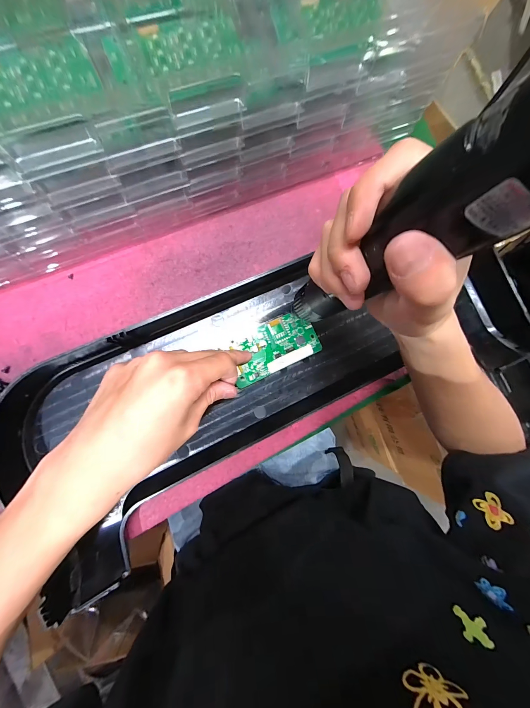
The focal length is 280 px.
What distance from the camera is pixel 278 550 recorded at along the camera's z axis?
12.86 inches

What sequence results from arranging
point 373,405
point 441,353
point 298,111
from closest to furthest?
1. point 441,353
2. point 298,111
3. point 373,405

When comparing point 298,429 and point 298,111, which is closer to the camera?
point 298,111

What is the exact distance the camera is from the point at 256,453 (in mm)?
280

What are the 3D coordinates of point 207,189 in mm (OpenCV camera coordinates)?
(-53, -151, 260)

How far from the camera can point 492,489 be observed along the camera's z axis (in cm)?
23.7

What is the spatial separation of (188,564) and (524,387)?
747 millimetres

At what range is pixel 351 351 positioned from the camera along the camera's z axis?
0.293 m

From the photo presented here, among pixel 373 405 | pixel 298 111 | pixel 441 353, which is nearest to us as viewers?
pixel 441 353

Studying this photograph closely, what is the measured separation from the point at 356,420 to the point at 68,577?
0.863 metres

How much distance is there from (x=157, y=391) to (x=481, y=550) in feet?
0.980

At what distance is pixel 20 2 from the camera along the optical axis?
190 millimetres

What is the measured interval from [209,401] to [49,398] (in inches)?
5.84

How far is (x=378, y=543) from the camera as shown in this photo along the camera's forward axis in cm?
29.8

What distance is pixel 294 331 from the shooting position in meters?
0.289

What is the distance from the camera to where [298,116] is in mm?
224

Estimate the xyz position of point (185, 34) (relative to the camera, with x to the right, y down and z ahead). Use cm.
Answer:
(-5.7, -22.8, 20.2)

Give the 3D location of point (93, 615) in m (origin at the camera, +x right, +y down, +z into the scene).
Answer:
(-0.479, 0.729, 0.790)

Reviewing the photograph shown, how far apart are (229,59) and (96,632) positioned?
1.225 metres

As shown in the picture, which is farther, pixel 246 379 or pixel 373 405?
pixel 373 405

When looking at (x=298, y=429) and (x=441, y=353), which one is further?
(x=298, y=429)

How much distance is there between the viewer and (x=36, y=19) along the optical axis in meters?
0.191
